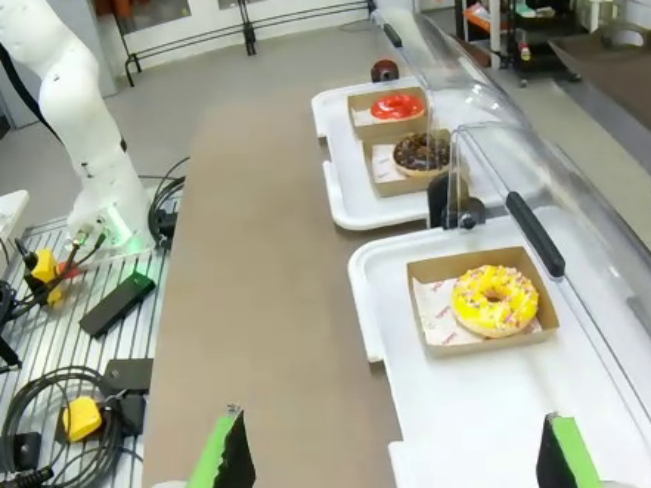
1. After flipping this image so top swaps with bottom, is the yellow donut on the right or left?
right
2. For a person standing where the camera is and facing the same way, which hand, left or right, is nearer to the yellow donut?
right
